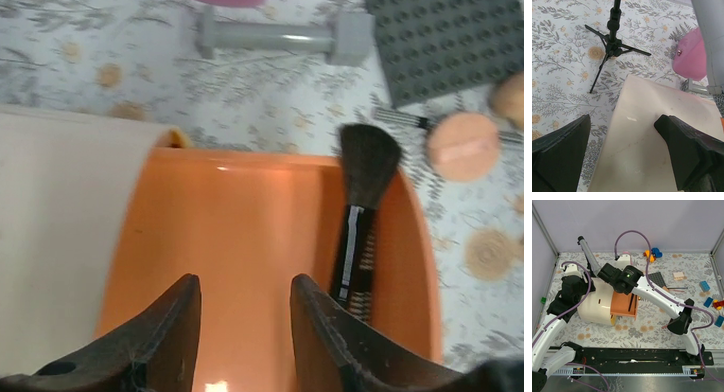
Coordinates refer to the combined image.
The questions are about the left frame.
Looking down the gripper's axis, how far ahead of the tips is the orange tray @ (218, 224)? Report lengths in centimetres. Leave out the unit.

5.7

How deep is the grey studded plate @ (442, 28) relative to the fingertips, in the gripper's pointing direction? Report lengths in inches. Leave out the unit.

11.5

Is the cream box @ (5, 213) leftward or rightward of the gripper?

left

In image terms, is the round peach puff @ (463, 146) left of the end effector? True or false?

False.

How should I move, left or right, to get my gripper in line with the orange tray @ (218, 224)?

left

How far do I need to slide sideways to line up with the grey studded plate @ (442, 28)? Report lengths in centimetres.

right: 16.4

